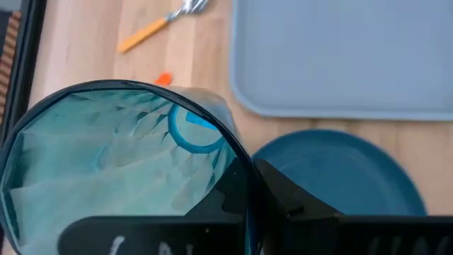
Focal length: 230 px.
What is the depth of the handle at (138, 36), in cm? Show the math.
Real span ≈ 9.9 cm
Edge pixels: (118, 50), (165, 19)
Span in pixels = √((165 - 118)² + (50 - 19)²) = 56 px
Distance from the camera = focal length × real span / span in pixels = 230 × 9.9 / 56 = 40.7 cm
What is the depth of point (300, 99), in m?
0.340
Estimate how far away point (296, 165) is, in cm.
32.5
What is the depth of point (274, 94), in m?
0.347
